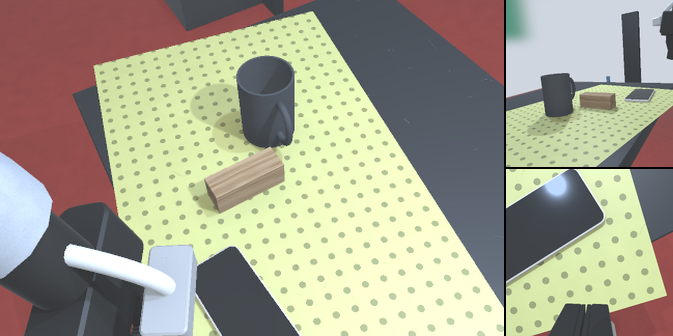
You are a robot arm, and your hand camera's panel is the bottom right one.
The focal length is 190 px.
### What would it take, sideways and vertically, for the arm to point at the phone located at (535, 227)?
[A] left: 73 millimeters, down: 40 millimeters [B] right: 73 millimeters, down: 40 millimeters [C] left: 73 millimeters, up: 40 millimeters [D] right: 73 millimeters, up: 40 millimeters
[C]

